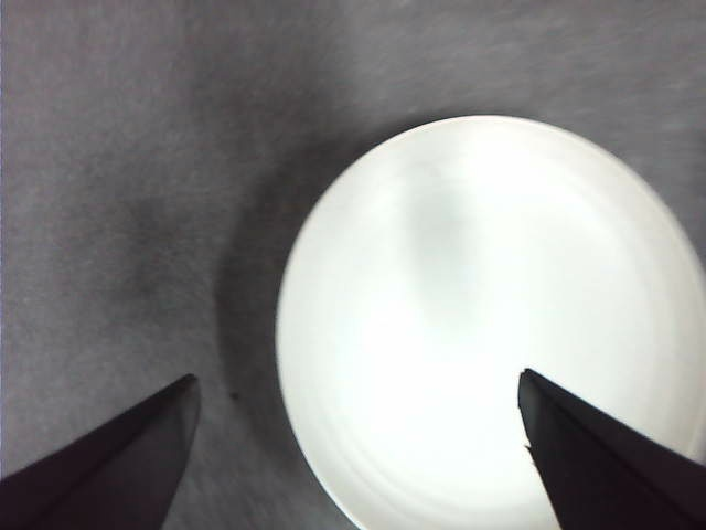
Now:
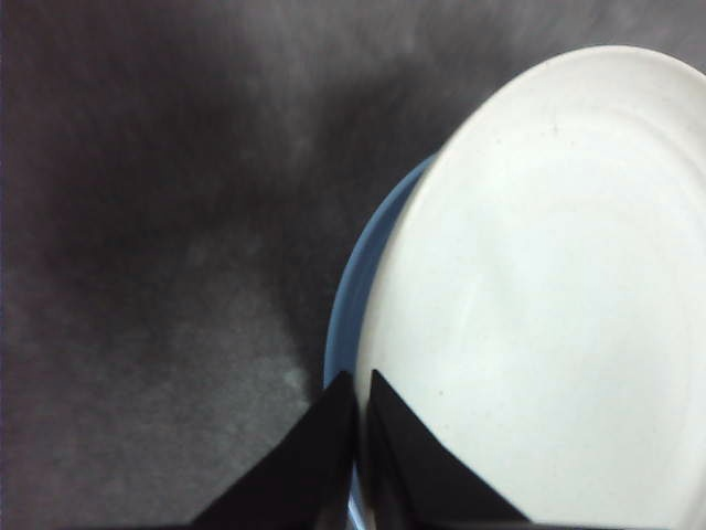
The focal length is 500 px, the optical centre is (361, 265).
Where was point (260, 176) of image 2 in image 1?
out of view
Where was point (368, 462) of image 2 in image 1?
on the gripper
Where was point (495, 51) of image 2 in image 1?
out of view
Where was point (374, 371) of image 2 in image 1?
on the gripper
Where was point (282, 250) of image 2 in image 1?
out of view
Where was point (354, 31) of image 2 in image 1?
out of view
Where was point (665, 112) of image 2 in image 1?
out of view
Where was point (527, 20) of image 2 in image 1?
out of view
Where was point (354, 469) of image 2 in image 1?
on the gripper
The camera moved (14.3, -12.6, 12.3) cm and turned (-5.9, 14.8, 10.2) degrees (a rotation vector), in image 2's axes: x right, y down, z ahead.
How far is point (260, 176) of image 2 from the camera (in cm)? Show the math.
Match in image 1: out of view, so can't triangulate
Estimated depth ≈ 19.1 cm
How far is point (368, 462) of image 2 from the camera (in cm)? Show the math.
Match in image 1: it moves with the camera, so can't triangulate
Estimated depth ≈ 10.6 cm
